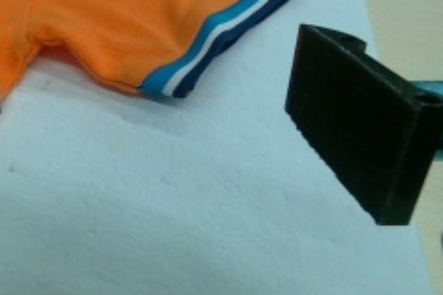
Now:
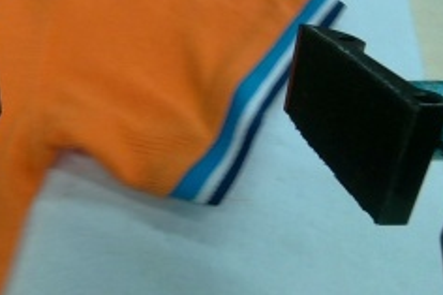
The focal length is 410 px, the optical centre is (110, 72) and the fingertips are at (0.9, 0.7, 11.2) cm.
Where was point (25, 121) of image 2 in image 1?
[13, 27]
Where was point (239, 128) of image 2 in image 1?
[205, 43]
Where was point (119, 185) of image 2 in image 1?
[93, 85]
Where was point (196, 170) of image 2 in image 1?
[165, 69]
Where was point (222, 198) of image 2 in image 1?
[187, 90]
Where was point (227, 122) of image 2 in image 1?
[196, 41]
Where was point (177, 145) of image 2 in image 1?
[150, 54]
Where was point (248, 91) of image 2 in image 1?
[217, 22]
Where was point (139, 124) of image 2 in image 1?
[118, 39]
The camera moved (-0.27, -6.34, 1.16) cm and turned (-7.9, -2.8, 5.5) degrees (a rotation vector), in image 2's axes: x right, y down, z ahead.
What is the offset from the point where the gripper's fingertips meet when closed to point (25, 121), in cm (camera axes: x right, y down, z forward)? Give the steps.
Match in image 1: (13, 27)
Lens distortion: small
Corrected for the turn = (13, 27) rotated by (7.9, 2.8, -5.5) degrees = (25, -22)
Shift in y = -22 − 121 = -143 px
Pixels from centre = -22 − 72 = -94 px
Depth = (focal length × move down − pixels from centre × move ahead) / shift = (410 × (-6.34) − (-94) × 1.16) / (-143) = (-2599.4 − (-109.04)) / (-143) = -2490.36 / (-143) = 17.4 cm
Right of the camera = (x − centre x) × depth / focal length = (25 − 110) × 17.4 / 410 = -3.6 cm
Down from the camera = (y − centre y) × depth / focal length = (121 − 72) × 17.4 / 410 = 2.1 cm
From the fingertips = (right, down, depth) − fingertips = (-3.6, 2.1, 17.4) − (0.9, 0.7, 11.2) = (-4.5, 1.4, 6.2) cm
Is that point where the fingertips would close? no
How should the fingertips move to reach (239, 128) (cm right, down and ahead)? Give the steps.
Match in image 1: (205, 43)
Lens distortion: small
Corrected for the turn = (205, 43) rotated by (7.9, 2.8, -5.5) degrees = (223, -26)
Shift in y = -26 − 128 = -154 px
Pixels from centre = -26 − 72 = -98 px
Depth = (focal length × move down − pixels from centre × move ahead) / shift = (410 × (-6.34) − (-98) × 1.16) / (-154) = (-2599.4 − (-113.68)) / (-154) = -2485.72 / (-154) = 16.1 cm
Right of the camera = (x − centre x) × depth / focal length = (239 − 110) × 16.1 / 410 = 5.1 cm
Down from the camera = (y − centre y) × depth / focal length = (128 − 72) × 16.1 / 410 = 2.2 cm
From the fingertips = (right, down, depth) − fingertips = (5.1, 2.2, 16.1) − (0.9, 0.7, 11.2) = (4.2, 1.5, 4.9) cm
Is that point where the fingertips would close? no
